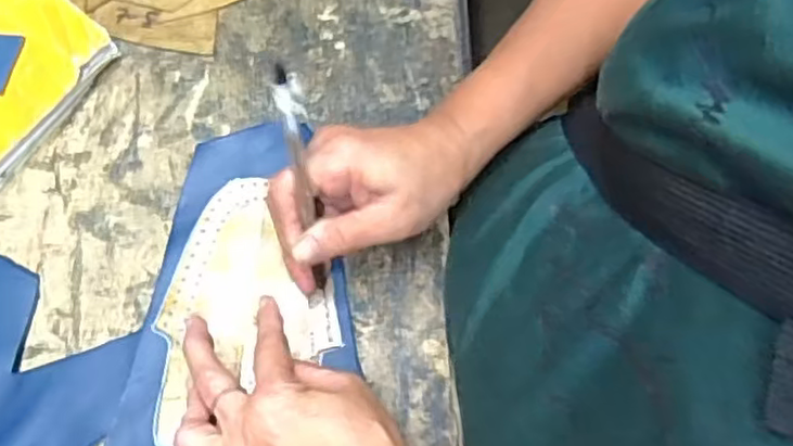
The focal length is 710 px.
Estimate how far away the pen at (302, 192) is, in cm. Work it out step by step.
Edges: (277, 61), (325, 289)
True size across the line of sight ≈ 11.8 cm
Size in the image = √((325 − 277)² + (289 − 61)²) = 233 px
Depth = focal length × true size ÷ size in the image = 710 × 11.8 ÷ 233 = 36.0 cm
